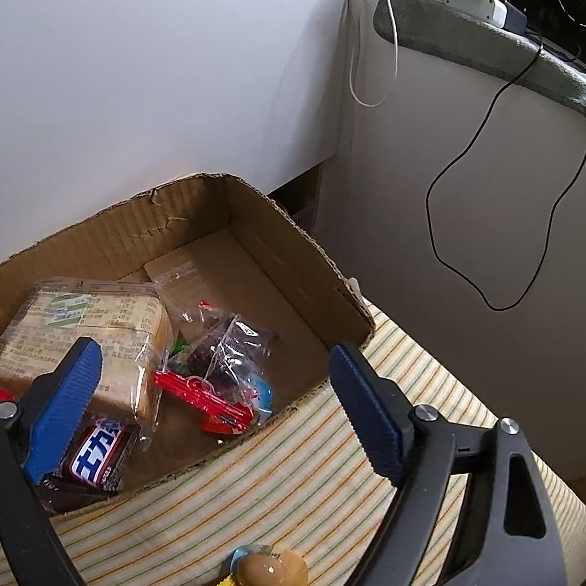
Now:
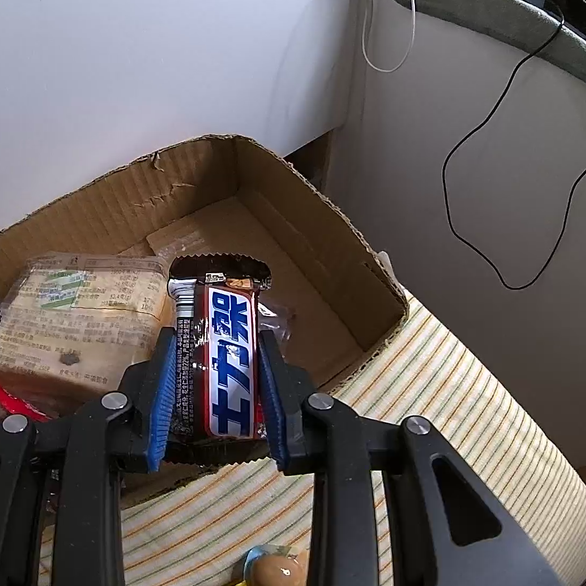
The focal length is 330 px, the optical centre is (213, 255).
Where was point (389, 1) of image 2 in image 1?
[375, 37]
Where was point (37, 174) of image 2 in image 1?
[43, 202]
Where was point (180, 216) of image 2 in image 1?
[176, 247]
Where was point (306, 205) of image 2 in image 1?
[287, 238]
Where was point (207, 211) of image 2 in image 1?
[200, 242]
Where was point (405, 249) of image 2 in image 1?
[392, 276]
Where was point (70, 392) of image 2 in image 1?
hidden
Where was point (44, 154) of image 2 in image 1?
[50, 185]
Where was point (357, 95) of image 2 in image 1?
[346, 128]
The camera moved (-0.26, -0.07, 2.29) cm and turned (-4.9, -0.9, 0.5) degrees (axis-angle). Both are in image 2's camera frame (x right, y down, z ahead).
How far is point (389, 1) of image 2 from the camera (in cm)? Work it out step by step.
Match in image 1: (375, 37)
Lens distortion: too large to triangulate
Estimated depth: about 28.5 cm
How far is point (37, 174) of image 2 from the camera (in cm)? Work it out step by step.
Match in image 1: (43, 202)
Lens distortion: too large to triangulate
Estimated depth: about 25.8 cm
